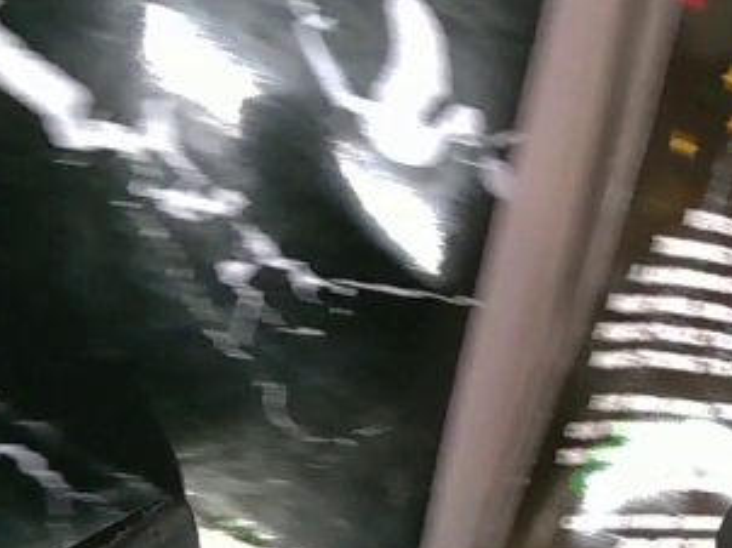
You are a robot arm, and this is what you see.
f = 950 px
The surface at column 495, row 141 lies at roughly 16.2 centimeters from the camera.
The surface at column 553, row 294 has a depth from the camera of 15.0 centimeters.
In camera coordinates, the surface at column 706, row 413 has a depth of 16.4 centimeters.
The depth at the surface at column 330, row 15 is 14.9 centimeters.
